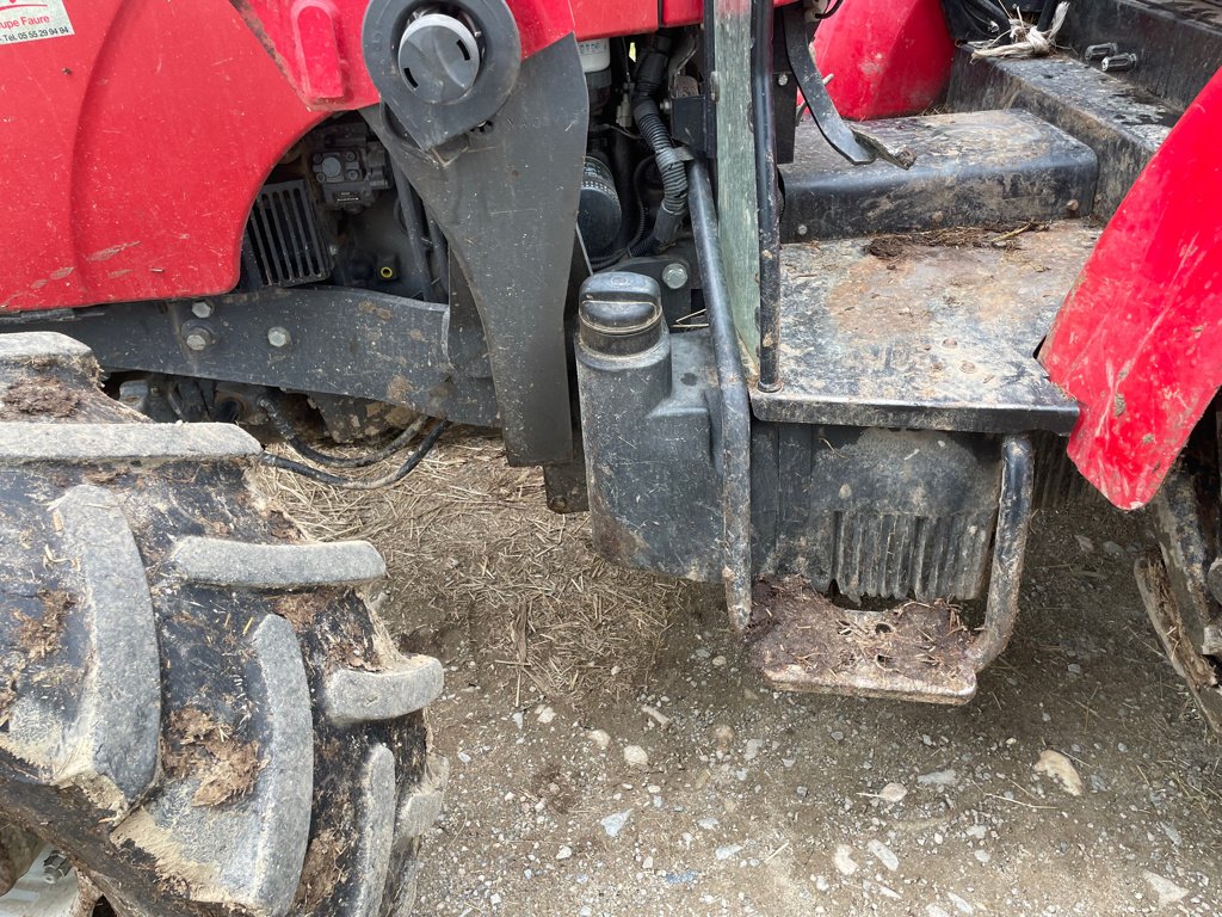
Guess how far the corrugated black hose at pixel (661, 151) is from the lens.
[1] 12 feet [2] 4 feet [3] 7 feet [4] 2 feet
3

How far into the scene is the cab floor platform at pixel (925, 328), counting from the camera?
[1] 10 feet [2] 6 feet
2

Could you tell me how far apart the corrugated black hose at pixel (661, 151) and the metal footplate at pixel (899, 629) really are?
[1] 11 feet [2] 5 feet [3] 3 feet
3

